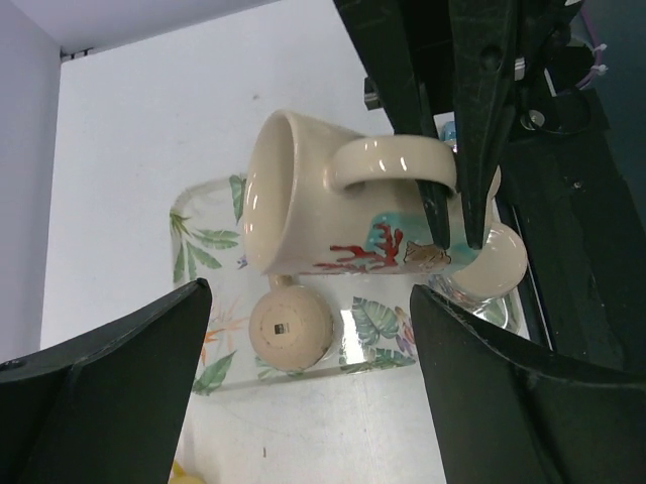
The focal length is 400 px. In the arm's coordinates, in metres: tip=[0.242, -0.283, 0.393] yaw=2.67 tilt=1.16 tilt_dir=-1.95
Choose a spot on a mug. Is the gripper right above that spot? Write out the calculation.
Mug: at (323, 197)
Where the gripper would land: (380, 336)
Error right in the image ≈ 0.001 m
Error up in the image ≈ 0.048 m
Image right, in the arm's axes = (cos(yaw), sin(yaw)) = (cos(2.67), sin(2.67)) = (-0.891, 0.454)
Image up, in the arm's axes = (-sin(yaw), cos(yaw)) = (-0.454, -0.891)
Move = error right × image right + error up × image up = 0.001 × (-0.891, 0.454) + 0.048 × (-0.454, -0.891) = (-0.023, -0.042) m
Target = tip + move = (0.242, -0.283) + (-0.023, -0.042) = (0.219, -0.325) m
Distance to move = √((-0.023)² + (-0.042)²) = 0.048 m
Lined up (within 0.02 m)? 0.048 ≥ 0.02, so no
